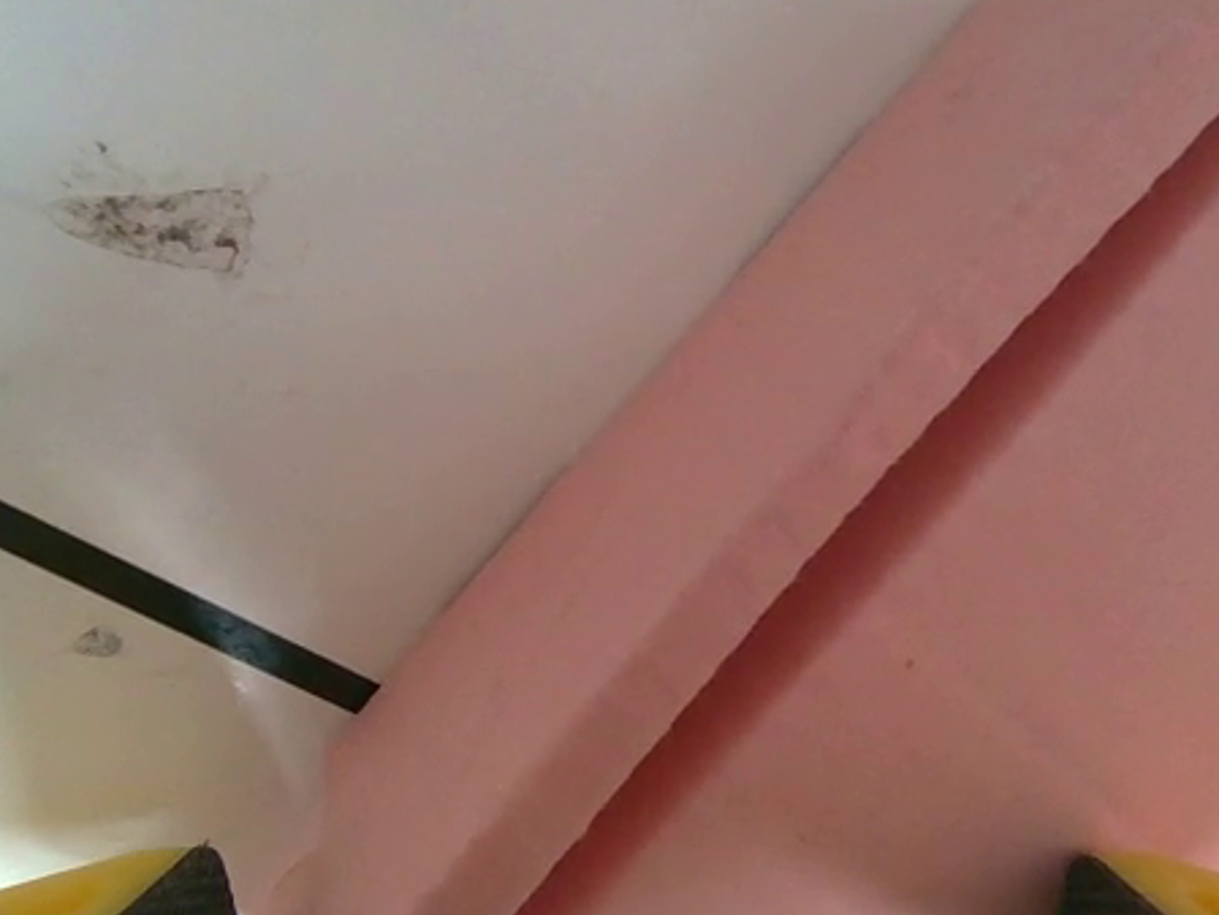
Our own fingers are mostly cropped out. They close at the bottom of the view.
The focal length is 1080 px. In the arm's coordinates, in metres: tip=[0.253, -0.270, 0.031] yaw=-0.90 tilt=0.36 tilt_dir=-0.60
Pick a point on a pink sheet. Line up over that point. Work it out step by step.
Pink sheet: pixel (1068, 557)
Going straight down, the gripper lands at: (643, 899)
Offset right in the picture ~ 0.028 m
Offset up in the picture ~ 0.034 m
Picture right, in the arm's axes = (cos(yaw), sin(yaw)) = (cos(-0.90), sin(-0.90)) = (0.622, -0.783)
Picture up, in the arm's axes = (-sin(yaw), cos(yaw)) = (0.783, 0.622)
Move = offset right * picture right + offset up * picture up = 0.028 * (0.622, -0.783) + 0.034 * (0.783, 0.622) = (0.044, -0.001) m
Goal = tip + move = (0.253, -0.270) + (0.044, -0.001) = (0.297, -0.271) m
Length of the move = sqrt(0.044**2 + (-0.001)**2) = 0.044 m
Lined up before moving (within 0.02 m)? 0.044 >= 0.02, so no
